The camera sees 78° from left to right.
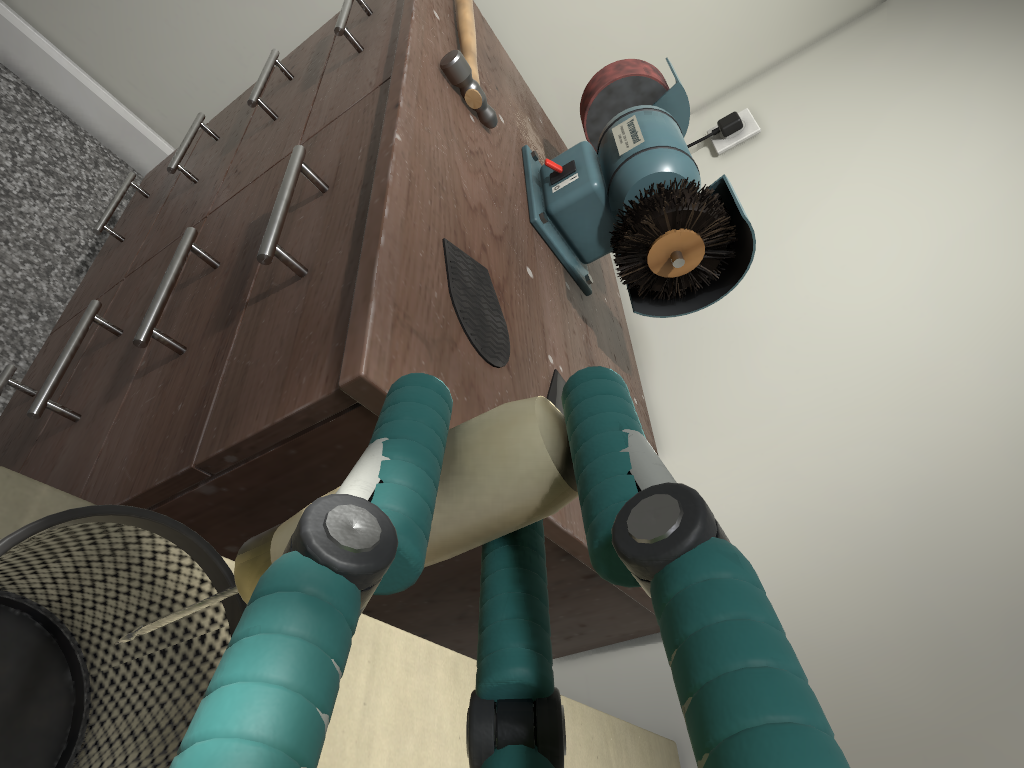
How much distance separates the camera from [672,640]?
73 millimetres

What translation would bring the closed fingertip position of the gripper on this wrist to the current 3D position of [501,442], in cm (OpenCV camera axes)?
(-0.1, -0.7, -1.0)

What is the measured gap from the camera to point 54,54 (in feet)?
3.836

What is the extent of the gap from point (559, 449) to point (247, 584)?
78 millimetres

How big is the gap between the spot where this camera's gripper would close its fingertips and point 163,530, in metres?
0.120

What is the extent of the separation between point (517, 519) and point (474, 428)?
0.77 inches

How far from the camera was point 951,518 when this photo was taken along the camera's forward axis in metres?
0.679

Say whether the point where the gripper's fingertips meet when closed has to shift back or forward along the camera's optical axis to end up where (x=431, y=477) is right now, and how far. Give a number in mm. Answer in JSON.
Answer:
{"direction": "back", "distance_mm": 22}

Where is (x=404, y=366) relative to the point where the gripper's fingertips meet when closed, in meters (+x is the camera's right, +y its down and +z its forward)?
(-0.071, -0.029, 0.294)

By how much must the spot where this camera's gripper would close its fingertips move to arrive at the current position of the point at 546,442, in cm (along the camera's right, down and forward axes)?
(0.7, -0.7, -1.2)

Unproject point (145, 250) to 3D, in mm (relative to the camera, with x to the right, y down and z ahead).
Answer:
(-532, -194, 918)

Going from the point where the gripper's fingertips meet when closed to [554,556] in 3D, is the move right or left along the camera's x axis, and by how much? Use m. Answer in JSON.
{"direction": "right", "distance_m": 0.041}

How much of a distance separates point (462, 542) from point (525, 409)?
30mm

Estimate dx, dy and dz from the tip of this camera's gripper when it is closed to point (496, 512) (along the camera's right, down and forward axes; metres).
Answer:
(-0.002, 0.007, -0.009)

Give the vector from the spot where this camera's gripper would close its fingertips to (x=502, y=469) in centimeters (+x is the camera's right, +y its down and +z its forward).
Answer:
(-0.1, -0.2, -1.1)

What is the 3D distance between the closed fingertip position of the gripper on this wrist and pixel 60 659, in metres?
0.211

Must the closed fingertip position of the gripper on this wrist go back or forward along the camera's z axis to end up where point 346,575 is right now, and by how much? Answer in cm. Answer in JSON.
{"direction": "back", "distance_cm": 4.8}

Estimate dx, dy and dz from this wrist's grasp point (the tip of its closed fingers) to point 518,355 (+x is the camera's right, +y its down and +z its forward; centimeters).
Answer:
(0.7, -4.5, 47.7)

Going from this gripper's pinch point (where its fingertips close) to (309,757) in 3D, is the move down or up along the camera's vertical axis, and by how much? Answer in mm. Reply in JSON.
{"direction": "down", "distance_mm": 20}

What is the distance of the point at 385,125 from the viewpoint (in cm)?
59.2
